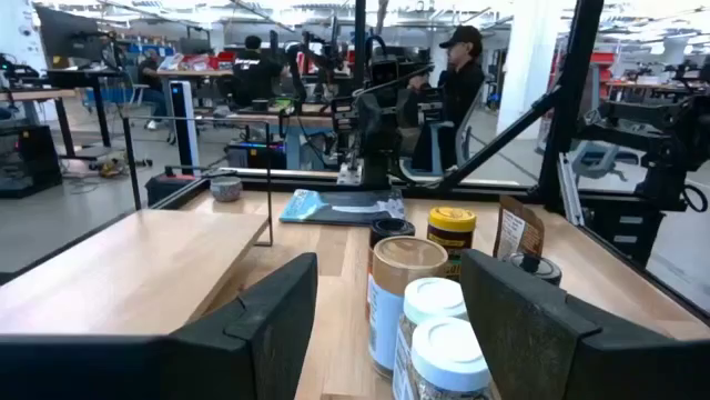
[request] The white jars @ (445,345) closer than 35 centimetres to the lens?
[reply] Yep.
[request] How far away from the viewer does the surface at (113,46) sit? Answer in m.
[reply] Somewhere near 3.379 metres.
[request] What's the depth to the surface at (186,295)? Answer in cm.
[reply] 34.5 centimetres or so.
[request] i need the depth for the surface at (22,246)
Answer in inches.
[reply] Depth: 93.3 inches.
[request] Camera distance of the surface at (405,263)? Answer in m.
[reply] That's 0.291 metres.
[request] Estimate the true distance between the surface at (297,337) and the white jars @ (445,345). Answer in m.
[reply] It comes to 0.146 metres.
